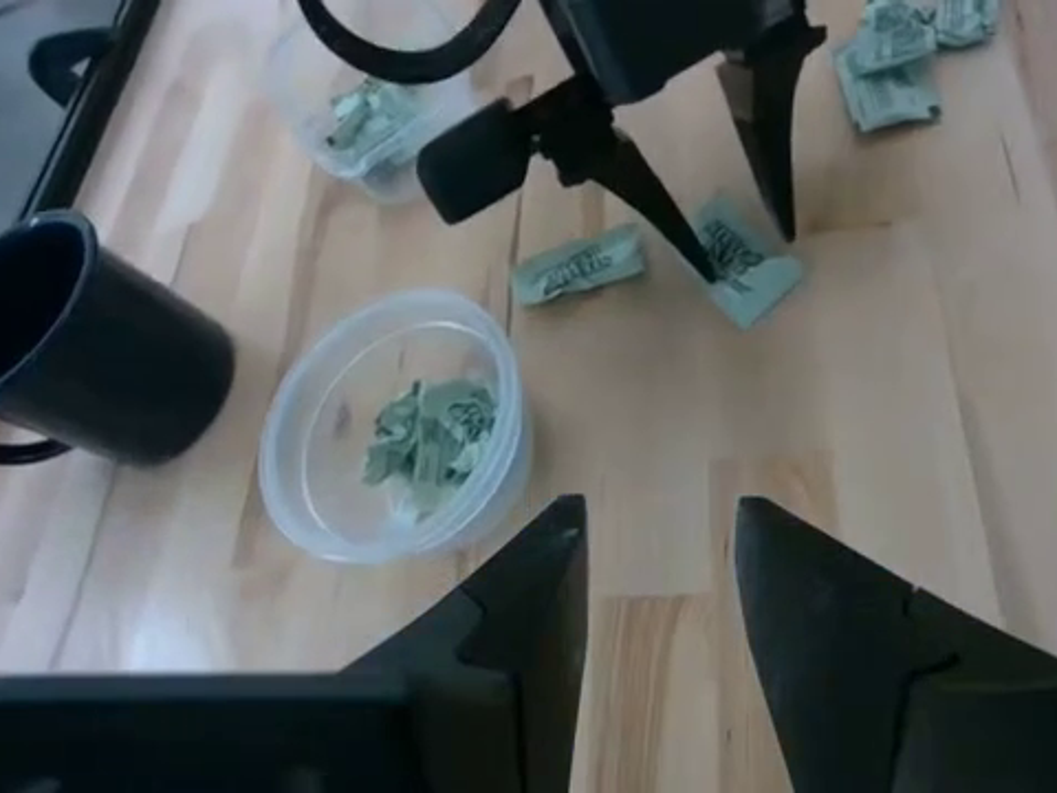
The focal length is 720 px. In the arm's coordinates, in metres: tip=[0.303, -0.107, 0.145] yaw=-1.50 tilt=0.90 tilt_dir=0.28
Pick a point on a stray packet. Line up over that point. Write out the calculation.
Stray packet: at (584, 265)
Spot straight below the gripper: (748, 674)
Offset right in the image ≈ -0.052 m
Offset up in the image ≈ 0.172 m
Image right, in the arm's axes = (cos(yaw), sin(yaw)) = (cos(-1.50), sin(-1.50)) = (0.071, -0.997)
Image up, in the arm's axes = (-sin(yaw), cos(yaw)) = (0.997, 0.071)
Move = offset right * image right + offset up * image up = -0.052 * (0.071, -0.997) + 0.172 * (0.997, 0.071) = (0.168, 0.064) m
Goal = tip + move = (0.303, -0.107) + (0.168, 0.064) = (0.471, -0.043) m
Length of the move = sqrt(0.168^2 + 0.064^2) = 0.180 m
Lined up already (within 0.02 m)? 0.180 >= 0.02, so no
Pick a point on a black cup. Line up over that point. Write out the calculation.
Black cup: at (71, 351)
Spot straight below the gripper: (748, 674)
Offset right in the image ≈ -0.257 m
Offset up in the image ≈ 0.127 m
Image right, in the arm's axes = (cos(yaw), sin(yaw)) = (cos(-1.50), sin(-1.50)) = (0.071, -0.997)
Image up, in the arm's axes = (-sin(yaw), cos(yaw)) = (0.997, 0.071)
Move = offset right * image right + offset up * image up = -0.257 * (0.071, -0.997) + 0.127 * (0.997, 0.071) = (0.108, 0.265) m
Goal = tip + move = (0.303, -0.107) + (0.108, 0.265) = (0.411, 0.158) m
Length of the move = sqrt(0.108^2 + 0.265^2) = 0.286 m
Lined up already (within 0.02 m)? 0.286 >= 0.02, so no
